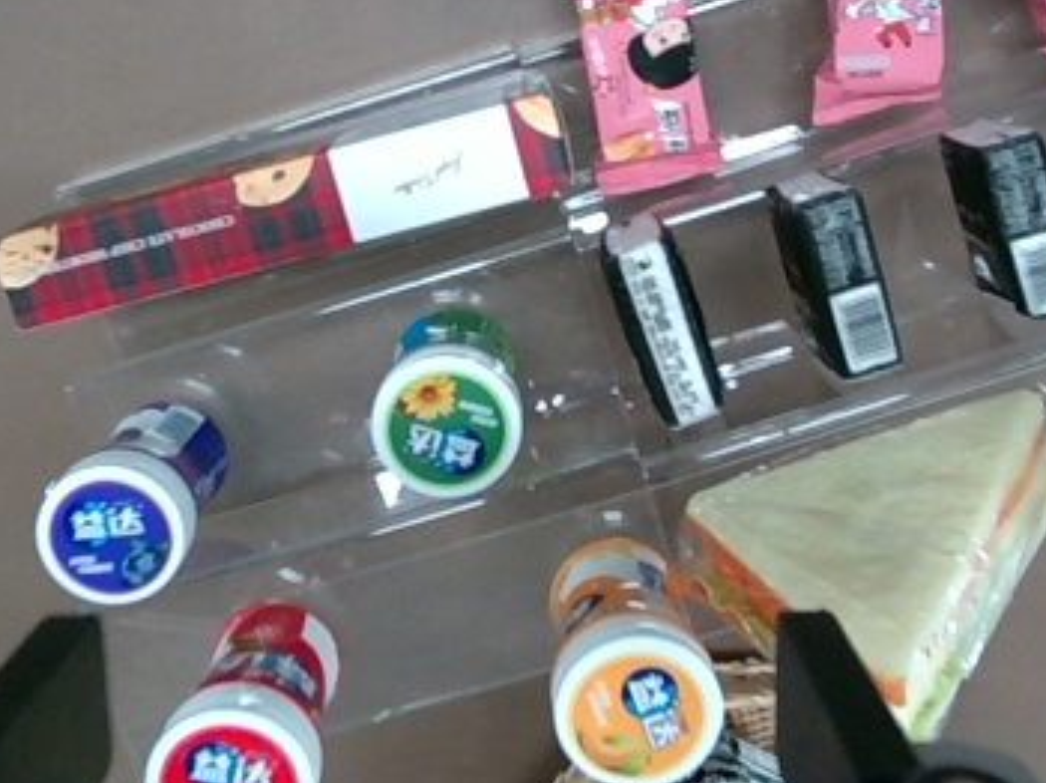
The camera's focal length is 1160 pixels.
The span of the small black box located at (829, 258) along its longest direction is 80 millimeters.
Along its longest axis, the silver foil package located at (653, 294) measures 83 millimeters.
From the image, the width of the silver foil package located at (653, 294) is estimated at 30 millimeters.
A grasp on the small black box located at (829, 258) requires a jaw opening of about 35 millimeters.
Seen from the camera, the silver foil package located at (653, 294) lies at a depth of 441 millimeters.
